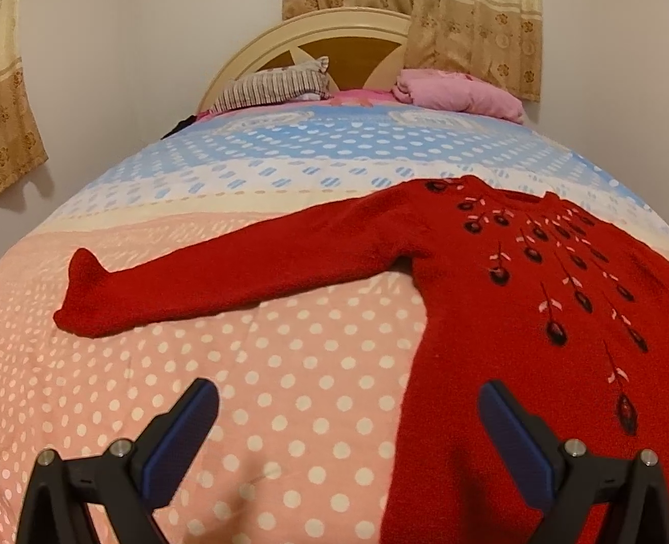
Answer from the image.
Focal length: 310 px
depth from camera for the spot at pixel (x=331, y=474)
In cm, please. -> Roughly 13.0cm from the viewpoint.
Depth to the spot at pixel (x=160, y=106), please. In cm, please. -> I'd say 163.3cm.
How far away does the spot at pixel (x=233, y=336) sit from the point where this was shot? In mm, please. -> That's 207mm.
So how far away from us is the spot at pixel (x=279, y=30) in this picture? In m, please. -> About 1.321m from the camera.
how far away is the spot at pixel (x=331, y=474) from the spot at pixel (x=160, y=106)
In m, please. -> 2.265m
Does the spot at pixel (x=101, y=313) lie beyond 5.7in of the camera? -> Yep
